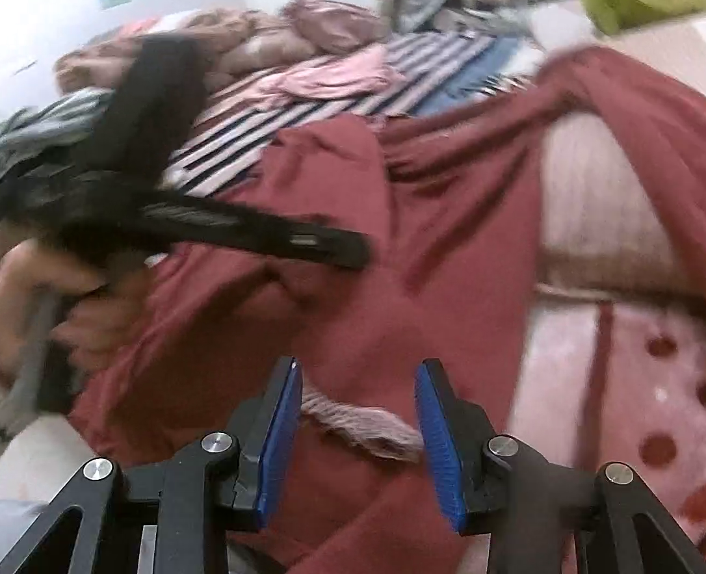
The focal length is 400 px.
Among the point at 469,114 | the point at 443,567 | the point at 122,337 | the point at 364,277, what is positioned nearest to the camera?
the point at 443,567

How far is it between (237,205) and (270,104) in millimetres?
652

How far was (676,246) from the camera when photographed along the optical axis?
15.2cm

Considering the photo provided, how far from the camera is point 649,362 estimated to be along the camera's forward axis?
0.524ft

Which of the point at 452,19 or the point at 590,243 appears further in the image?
the point at 452,19

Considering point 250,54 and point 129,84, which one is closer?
point 129,84

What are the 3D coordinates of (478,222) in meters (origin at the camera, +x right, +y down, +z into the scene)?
(0.080, -0.040, 0.244)

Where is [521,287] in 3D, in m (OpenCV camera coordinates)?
(0.091, 0.001, 0.203)

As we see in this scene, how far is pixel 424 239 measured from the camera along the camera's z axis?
252 millimetres

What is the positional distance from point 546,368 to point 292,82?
70.8cm

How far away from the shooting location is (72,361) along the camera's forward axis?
17.1 cm

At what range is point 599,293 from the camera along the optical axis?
19.9 centimetres

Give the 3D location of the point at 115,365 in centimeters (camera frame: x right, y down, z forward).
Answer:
(-17.1, 5.9, 24.8)

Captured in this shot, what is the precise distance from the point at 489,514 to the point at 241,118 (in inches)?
30.63

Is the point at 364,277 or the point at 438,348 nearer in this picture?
the point at 438,348

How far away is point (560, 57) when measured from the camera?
34.1 centimetres

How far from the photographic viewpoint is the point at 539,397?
0.558 feet

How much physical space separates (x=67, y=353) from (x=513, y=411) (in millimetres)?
225

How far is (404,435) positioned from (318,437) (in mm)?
42

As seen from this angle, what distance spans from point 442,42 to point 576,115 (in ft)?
3.222

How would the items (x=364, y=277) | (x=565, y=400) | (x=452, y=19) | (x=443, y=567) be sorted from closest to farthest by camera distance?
(x=443, y=567) < (x=565, y=400) < (x=364, y=277) < (x=452, y=19)

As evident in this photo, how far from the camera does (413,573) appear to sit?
133mm

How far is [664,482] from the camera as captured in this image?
114 millimetres
